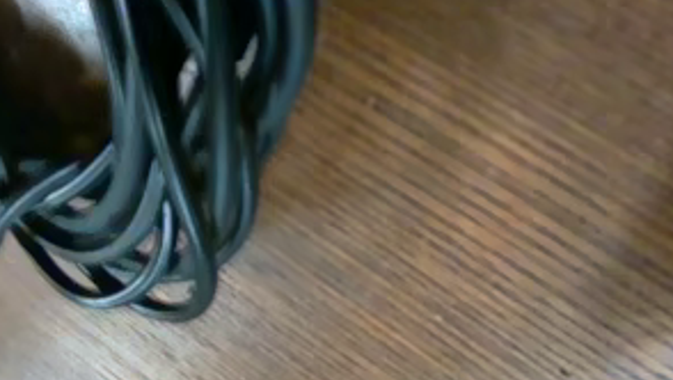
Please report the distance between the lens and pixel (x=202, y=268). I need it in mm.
Close to 112 mm.
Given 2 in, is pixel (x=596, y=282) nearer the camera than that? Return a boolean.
false
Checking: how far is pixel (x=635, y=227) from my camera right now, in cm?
Pixel (x=635, y=227) sits about 9.5 cm away.
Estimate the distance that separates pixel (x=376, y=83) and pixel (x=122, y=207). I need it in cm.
Close to 4.2 cm.
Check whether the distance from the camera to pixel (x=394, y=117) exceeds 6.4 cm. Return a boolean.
true
